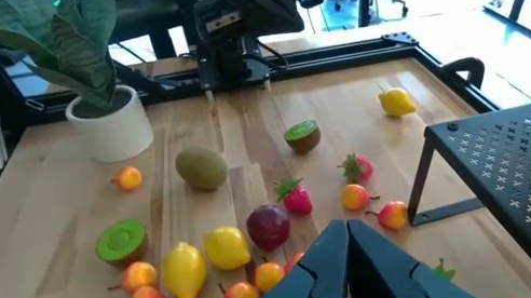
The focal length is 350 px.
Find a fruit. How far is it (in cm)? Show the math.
Location: (228, 254)
Edge pixels: (205, 254), (247, 243)
Size in the image = √((247 - 205)² + (254 - 243)²) = 43 px
True size ≈ 4.4 cm
Distance from the camera = focal length × true size / size in the image = 350 × 4.4 / 43 = 35.8 cm
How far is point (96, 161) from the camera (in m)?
0.52
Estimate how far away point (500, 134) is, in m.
0.31
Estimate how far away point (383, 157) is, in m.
0.50
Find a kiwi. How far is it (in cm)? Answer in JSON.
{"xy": [122, 242], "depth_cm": 36.6}
